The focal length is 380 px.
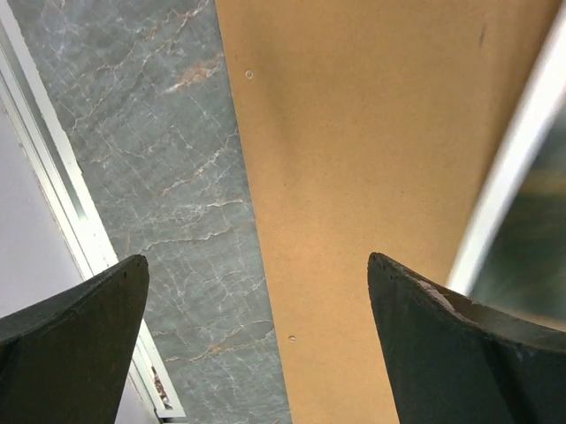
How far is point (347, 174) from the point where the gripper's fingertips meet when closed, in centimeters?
10.9

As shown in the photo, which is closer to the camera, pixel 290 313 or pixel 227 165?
pixel 227 165

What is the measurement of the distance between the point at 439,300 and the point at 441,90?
0.15 metres

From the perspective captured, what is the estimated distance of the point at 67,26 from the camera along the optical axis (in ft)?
0.75

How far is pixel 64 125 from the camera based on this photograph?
25.3 cm

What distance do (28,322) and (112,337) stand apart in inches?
1.30

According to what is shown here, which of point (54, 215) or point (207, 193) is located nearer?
point (207, 193)

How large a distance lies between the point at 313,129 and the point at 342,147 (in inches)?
0.80

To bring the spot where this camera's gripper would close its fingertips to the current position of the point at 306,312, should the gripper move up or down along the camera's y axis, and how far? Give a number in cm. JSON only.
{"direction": "down", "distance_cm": 5.3}

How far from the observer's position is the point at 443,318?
8.8 cm

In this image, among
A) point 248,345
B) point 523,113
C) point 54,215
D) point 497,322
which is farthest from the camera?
point 54,215

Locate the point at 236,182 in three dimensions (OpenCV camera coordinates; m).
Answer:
(-0.031, -0.019, 0.250)

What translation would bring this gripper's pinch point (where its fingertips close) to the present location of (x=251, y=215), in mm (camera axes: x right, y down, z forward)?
(-11, -17, 109)

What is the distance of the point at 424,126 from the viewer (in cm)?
21.9

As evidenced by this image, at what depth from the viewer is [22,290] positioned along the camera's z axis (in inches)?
11.40

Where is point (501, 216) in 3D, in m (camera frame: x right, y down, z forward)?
(0.129, 0.003, 0.232)

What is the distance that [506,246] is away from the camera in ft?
0.78

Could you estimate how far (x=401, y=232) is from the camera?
0.24 meters

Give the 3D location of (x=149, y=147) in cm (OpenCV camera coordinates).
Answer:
(-8.9, -4.3, 25.0)

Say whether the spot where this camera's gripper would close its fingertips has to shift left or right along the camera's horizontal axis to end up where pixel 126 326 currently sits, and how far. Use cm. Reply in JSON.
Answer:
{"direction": "left", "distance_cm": 4.0}

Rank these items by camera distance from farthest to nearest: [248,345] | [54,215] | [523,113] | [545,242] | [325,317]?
[54,215]
[248,345]
[325,317]
[545,242]
[523,113]

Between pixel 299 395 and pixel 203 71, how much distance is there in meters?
0.25

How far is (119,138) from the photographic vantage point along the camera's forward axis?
251 millimetres

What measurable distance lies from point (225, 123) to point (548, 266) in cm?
21.6

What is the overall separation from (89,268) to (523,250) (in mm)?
339

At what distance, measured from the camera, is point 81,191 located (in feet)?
0.90

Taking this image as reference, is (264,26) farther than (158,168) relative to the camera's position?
No
